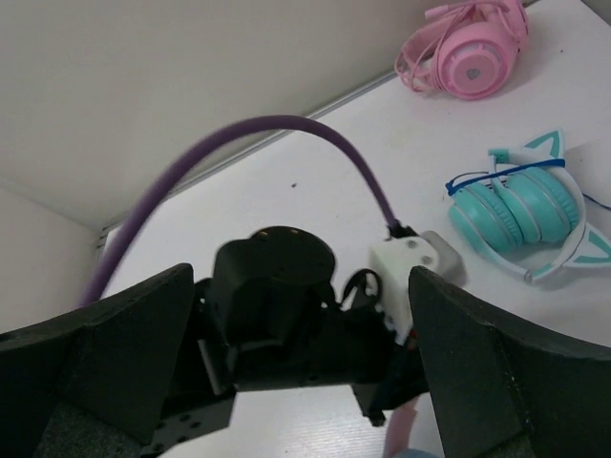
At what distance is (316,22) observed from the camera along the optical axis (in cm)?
63.4

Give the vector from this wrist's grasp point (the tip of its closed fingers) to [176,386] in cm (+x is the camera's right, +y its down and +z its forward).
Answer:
(-7.1, 7.1, 5.8)

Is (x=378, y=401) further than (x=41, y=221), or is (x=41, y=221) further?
(x=41, y=221)

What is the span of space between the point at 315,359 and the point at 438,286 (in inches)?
6.55

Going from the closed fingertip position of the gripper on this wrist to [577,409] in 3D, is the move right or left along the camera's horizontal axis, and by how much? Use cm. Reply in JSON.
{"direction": "right", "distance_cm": 4.5}

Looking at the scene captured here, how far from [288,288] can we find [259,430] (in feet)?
1.239

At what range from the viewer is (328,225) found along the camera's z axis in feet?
1.980

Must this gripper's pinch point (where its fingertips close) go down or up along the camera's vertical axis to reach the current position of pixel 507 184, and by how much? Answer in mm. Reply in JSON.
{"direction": "up", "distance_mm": 66}

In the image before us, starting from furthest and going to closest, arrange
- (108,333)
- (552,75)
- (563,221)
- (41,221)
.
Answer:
1. (41,221)
2. (552,75)
3. (563,221)
4. (108,333)

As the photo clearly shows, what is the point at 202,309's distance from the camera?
248 millimetres

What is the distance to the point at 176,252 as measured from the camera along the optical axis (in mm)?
781

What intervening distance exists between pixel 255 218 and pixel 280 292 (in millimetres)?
505

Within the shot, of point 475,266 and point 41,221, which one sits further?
point 41,221

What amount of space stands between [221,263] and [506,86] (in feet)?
1.749

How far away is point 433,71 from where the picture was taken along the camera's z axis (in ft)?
1.820

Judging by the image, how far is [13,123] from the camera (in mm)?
738

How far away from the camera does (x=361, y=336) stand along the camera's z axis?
10.96 inches

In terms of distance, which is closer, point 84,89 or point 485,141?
point 485,141

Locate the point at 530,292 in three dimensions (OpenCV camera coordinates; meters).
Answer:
(0.238, 0.073, 0.409)

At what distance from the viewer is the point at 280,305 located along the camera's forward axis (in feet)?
0.711

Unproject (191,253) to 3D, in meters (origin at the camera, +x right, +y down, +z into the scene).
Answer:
(-0.247, 0.055, 0.755)

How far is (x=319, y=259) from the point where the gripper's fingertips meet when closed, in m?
0.079

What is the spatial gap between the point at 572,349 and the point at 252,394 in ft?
1.717

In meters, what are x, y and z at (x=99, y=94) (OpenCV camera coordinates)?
(-0.406, -0.249, 0.704)

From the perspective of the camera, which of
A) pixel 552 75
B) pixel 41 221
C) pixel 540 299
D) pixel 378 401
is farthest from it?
pixel 41 221

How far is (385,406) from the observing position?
303mm

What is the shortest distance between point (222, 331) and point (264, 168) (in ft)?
1.892
